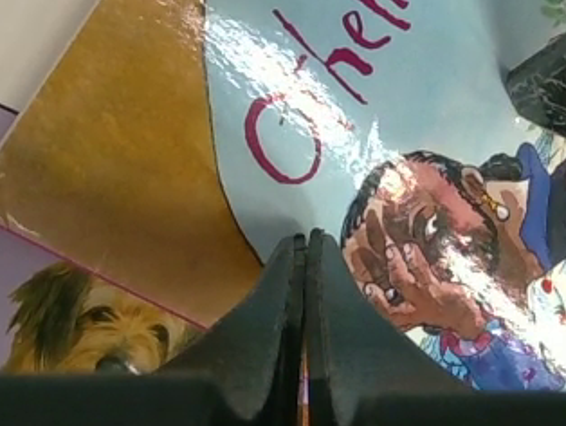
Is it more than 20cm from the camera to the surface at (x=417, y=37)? no
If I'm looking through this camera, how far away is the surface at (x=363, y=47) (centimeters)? 14.7cm
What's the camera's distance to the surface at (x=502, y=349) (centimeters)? 18.4cm
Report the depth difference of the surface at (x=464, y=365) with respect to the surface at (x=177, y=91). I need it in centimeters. 4.5cm
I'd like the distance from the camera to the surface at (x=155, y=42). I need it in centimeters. 13.1cm
